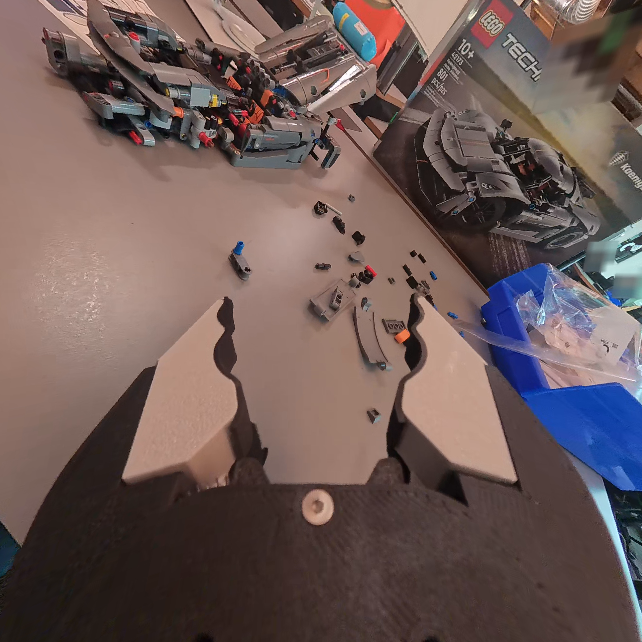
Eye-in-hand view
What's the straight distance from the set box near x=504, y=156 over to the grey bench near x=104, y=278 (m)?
0.56
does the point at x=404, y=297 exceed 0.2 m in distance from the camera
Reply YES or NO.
YES
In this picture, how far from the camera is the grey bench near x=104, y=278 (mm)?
143
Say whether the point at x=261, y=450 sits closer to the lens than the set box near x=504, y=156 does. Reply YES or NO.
YES
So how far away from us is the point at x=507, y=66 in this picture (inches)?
16
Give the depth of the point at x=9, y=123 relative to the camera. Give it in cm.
16
